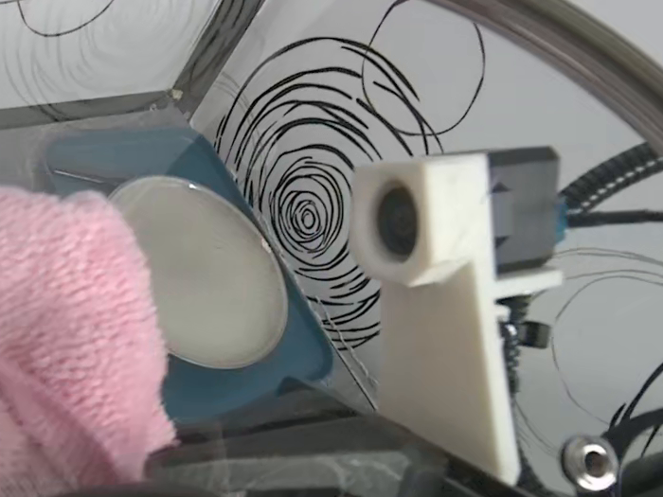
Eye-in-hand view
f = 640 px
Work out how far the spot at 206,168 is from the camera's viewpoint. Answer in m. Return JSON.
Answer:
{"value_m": 0.719}
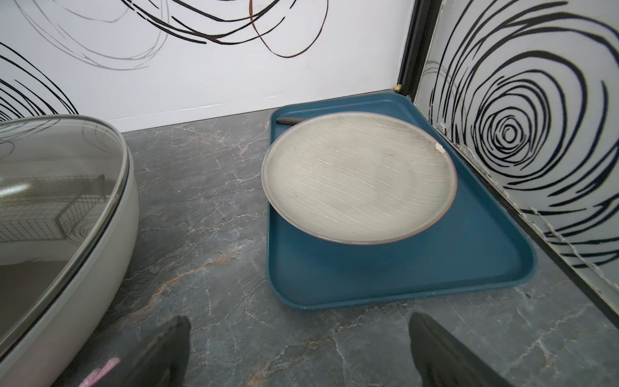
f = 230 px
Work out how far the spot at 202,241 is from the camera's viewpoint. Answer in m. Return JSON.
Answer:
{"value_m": 0.231}
